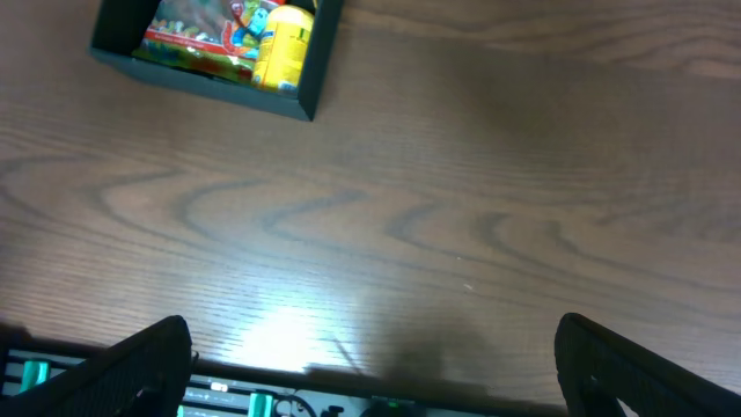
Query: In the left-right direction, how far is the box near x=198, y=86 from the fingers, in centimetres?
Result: 17.4 centimetres to the left
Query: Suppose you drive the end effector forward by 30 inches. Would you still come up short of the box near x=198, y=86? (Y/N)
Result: N
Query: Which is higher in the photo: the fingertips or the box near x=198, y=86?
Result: the box near x=198, y=86
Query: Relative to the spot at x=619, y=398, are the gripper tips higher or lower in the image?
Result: higher
